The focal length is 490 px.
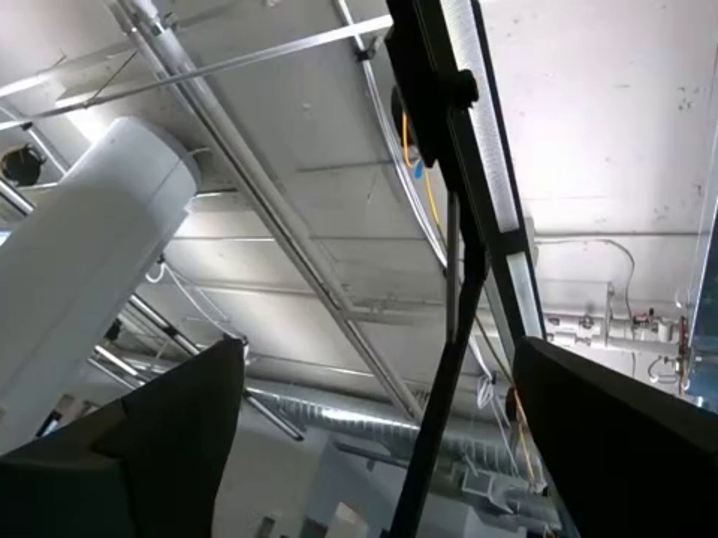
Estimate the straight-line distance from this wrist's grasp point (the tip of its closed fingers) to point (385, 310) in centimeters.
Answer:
231.6

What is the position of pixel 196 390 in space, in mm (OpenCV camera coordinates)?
(-27, 20, 78)

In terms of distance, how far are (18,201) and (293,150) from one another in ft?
4.738

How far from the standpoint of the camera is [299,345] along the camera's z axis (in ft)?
9.867

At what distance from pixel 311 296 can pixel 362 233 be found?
0.605 m

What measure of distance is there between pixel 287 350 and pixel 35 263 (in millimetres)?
1869

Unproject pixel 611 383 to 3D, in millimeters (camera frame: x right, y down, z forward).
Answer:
(42, 19, 81)

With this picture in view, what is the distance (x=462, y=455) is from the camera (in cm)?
263.3

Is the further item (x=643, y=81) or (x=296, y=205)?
(x=296, y=205)

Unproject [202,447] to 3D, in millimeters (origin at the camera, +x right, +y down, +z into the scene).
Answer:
(-26, 30, 80)

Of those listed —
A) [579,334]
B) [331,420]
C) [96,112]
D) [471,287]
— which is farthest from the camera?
[331,420]

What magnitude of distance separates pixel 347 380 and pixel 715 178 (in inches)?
92.38

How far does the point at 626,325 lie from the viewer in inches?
69.43

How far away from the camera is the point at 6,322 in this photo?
4.299 feet

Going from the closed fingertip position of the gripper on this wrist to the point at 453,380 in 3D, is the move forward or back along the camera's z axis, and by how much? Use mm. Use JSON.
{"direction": "forward", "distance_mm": 678}

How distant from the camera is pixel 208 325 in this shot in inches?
128.57

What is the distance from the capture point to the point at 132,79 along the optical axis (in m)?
1.786

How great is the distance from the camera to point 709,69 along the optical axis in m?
1.146

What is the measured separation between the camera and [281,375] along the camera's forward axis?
11.019 feet

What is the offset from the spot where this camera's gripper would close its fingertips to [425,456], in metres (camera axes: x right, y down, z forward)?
(0.093, 0.261, 0.613)

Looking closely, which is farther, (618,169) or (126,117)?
(126,117)

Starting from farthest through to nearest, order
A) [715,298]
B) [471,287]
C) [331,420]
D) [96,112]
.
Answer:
[331,420]
[96,112]
[715,298]
[471,287]

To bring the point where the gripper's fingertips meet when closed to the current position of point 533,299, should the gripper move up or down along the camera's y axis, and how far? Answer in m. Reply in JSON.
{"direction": "down", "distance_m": 0.069}

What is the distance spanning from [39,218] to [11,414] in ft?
2.028

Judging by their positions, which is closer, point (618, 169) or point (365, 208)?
point (618, 169)

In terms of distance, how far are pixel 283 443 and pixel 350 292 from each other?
1.631m

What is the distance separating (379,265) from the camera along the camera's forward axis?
7.353 feet
